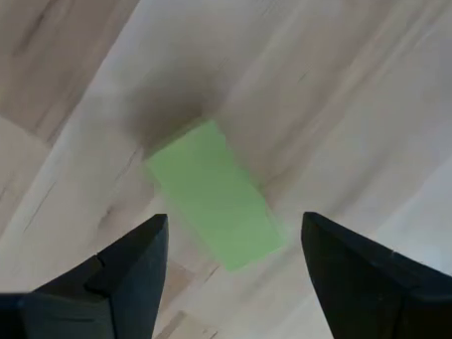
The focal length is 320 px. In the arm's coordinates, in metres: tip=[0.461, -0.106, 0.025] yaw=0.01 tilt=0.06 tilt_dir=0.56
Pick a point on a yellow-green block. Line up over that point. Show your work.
Yellow-green block: pixel (214, 196)
Going straight down, the gripper lands at: (233, 204)
Error right in the picture: about -0.007 m
Error up in the picture: about 0.003 m
Picture right, in the arm's axes = (cos(yaw), sin(yaw)) = (cos(0.01), sin(0.01)) = (1.000, 0.010)
Picture up, in the arm's axes = (-sin(yaw), cos(yaw)) = (-0.010, 1.000)
Move = error right * picture right + error up * picture up = -0.007 * (1.000, 0.010) + 0.003 * (-0.010, 1.000) = (-0.007, 0.003) m
Target = tip + move = (0.461, -0.106) + (-0.007, 0.003) = (0.454, -0.103) m
Distance to move = sqrt((-0.007)^2 + 0.003^2) = 0.008 m
Already lined up (within 0.02 m)? 0.008 < 0.02, so yes
